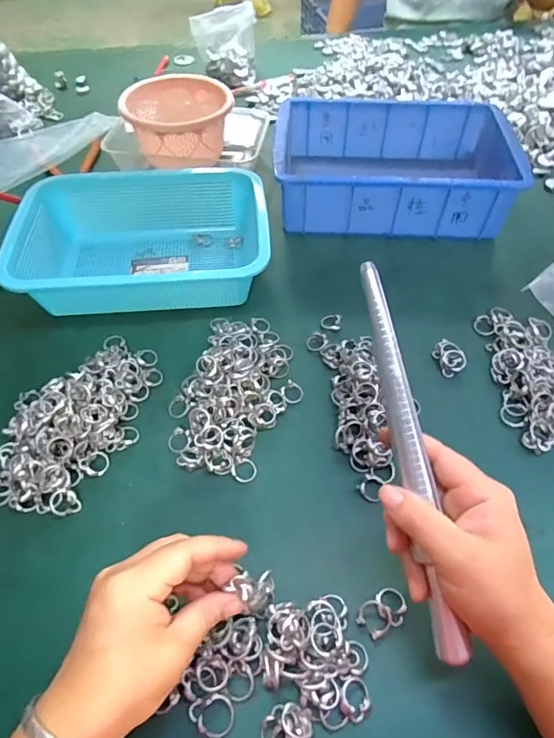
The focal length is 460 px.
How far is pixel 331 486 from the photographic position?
0.40 m

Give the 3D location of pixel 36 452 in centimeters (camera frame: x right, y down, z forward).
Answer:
(-19.9, 6.9, 38.6)

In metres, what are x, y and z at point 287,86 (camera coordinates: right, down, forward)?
(0.019, -0.505, 0.829)

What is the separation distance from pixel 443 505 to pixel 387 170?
58.1 centimetres

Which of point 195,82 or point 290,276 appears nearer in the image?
point 290,276

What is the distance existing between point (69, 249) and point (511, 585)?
55.7 cm

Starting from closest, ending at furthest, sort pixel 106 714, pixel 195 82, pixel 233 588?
1. pixel 106 714
2. pixel 233 588
3. pixel 195 82

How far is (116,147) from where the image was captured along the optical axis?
644mm

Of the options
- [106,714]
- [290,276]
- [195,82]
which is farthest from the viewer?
[195,82]

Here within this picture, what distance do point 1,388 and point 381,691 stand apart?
0.42 metres

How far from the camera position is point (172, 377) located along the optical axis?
1.525ft

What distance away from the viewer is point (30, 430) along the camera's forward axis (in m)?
0.39

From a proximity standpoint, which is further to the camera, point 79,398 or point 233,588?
point 79,398

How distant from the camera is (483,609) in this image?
0.24 metres

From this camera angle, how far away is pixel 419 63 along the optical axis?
88.7 cm

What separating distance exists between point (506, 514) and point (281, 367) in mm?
249

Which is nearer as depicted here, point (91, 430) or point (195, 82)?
point (91, 430)

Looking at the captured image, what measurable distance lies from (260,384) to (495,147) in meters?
0.47

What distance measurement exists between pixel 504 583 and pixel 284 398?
24.3 cm

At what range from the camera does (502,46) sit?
912 millimetres

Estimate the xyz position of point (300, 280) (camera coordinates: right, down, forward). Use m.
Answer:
(0.029, -0.107, 0.564)

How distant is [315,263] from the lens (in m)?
0.58

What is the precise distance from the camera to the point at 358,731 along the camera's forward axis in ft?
0.96
